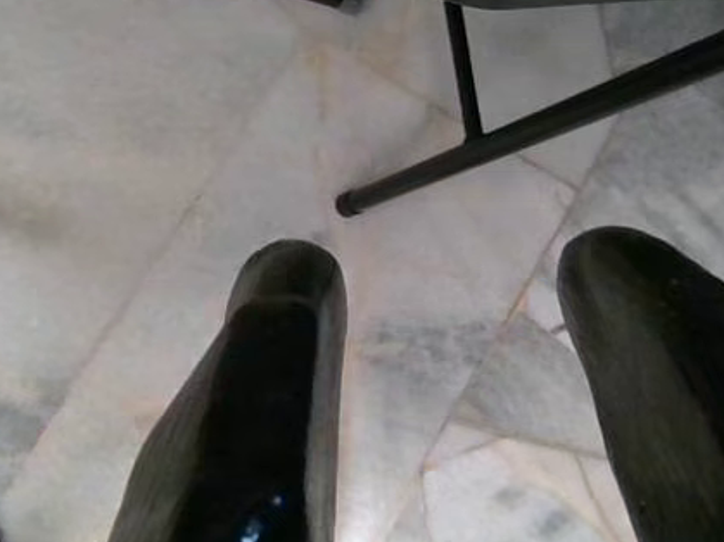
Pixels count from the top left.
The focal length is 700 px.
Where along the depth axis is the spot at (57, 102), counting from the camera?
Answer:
66.9 cm
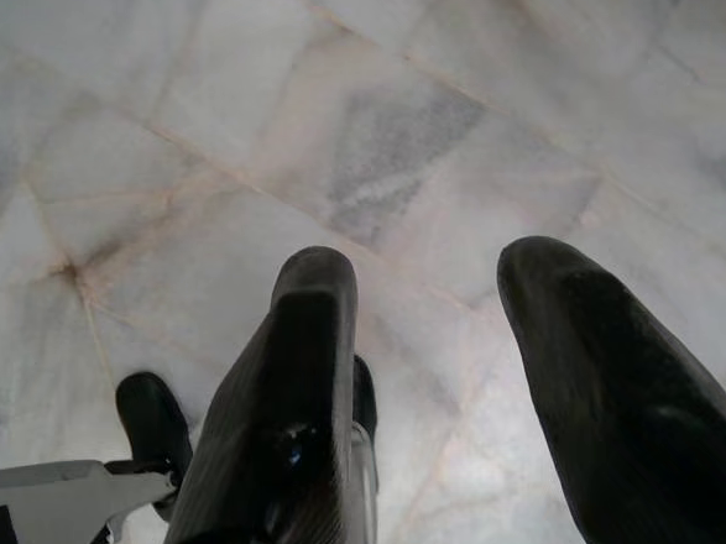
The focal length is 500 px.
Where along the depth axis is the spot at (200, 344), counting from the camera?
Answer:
65.6 cm
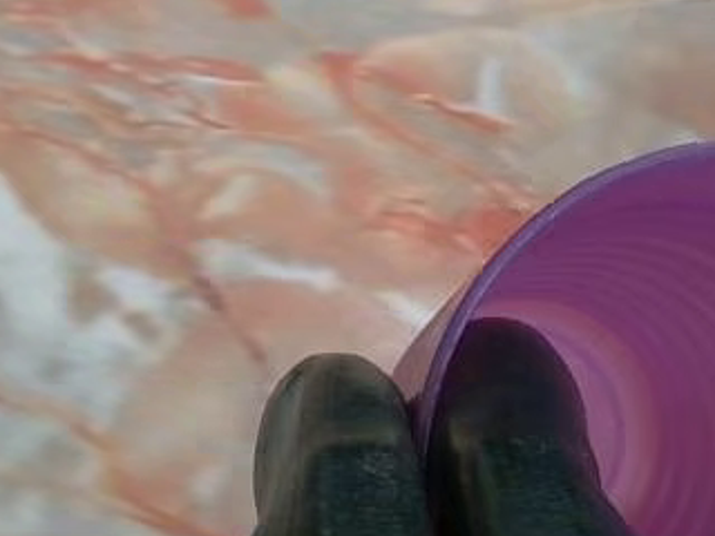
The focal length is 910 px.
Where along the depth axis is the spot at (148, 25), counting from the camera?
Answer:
30.5 cm
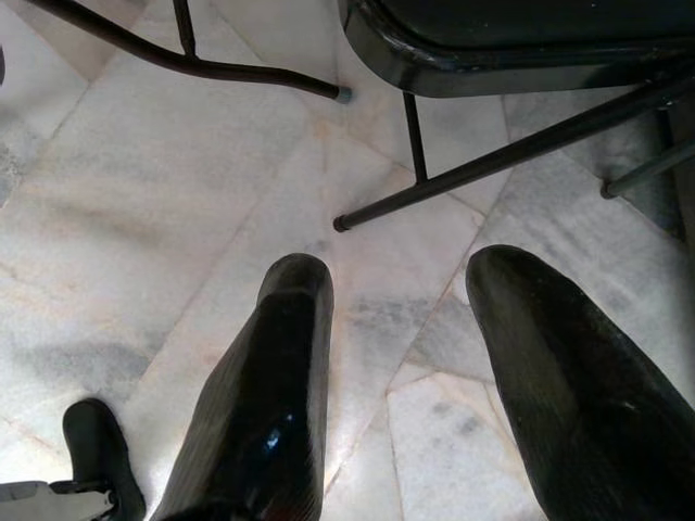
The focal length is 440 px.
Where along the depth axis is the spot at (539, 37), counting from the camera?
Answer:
27.6 cm
